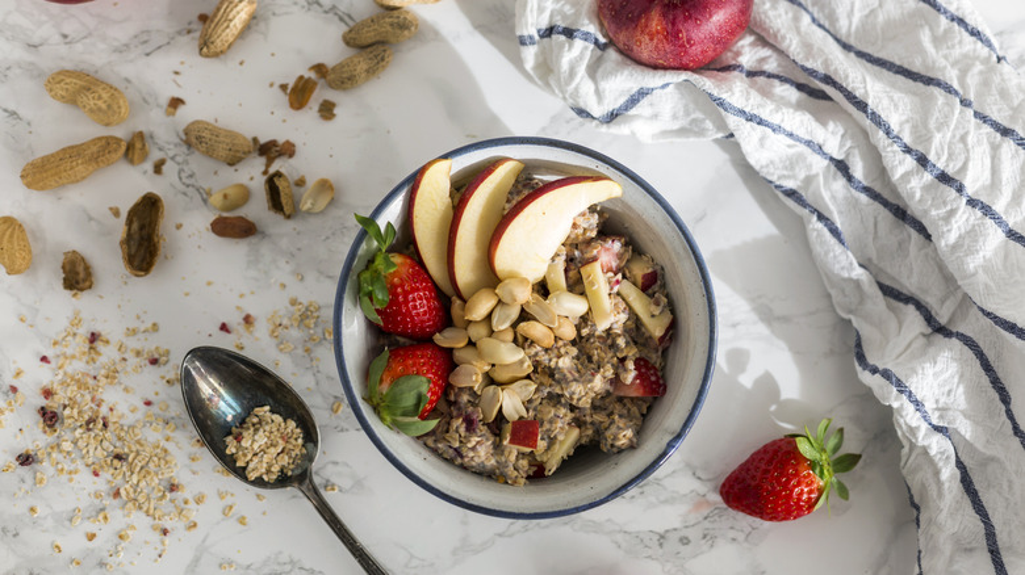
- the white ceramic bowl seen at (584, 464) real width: 13 centimeters
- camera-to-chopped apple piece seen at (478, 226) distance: 39 centimeters
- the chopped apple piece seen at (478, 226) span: 5 centimeters
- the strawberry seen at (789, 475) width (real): 3 centimeters
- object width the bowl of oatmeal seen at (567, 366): 14 centimeters
